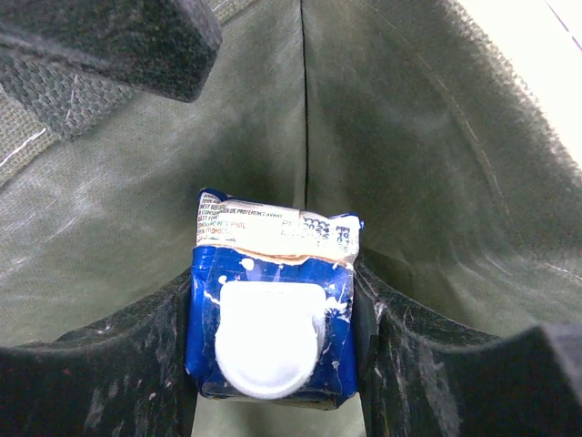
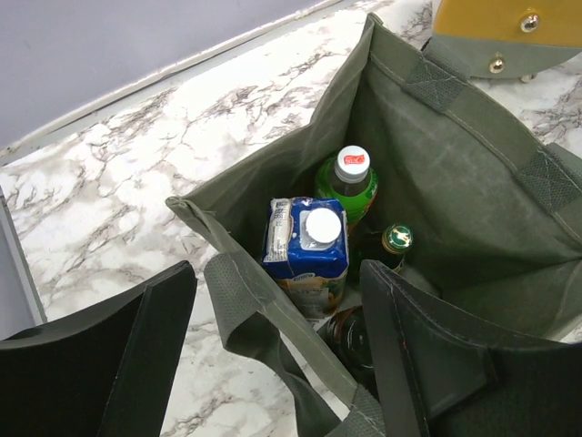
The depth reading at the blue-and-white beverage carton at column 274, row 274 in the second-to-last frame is 10.9 cm.
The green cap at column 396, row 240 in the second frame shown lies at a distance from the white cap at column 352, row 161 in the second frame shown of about 8.4 cm.
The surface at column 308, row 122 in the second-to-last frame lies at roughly 15.1 cm from the camera.
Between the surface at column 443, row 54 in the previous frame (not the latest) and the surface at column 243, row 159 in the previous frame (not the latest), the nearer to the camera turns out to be the surface at column 443, row 54 in the previous frame (not the latest).
